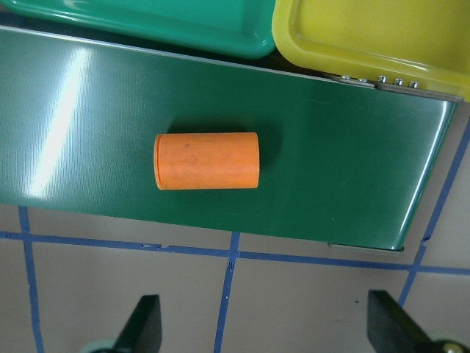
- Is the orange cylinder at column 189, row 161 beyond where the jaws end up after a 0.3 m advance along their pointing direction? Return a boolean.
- False
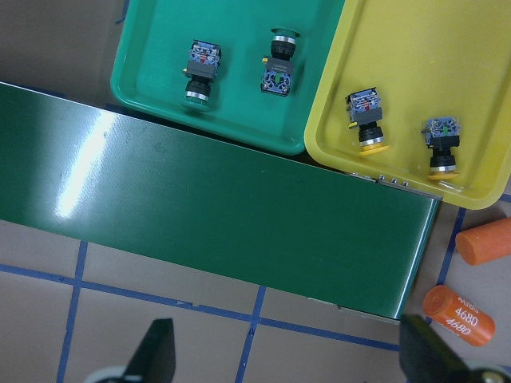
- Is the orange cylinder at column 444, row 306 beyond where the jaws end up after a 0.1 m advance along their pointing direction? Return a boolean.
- True
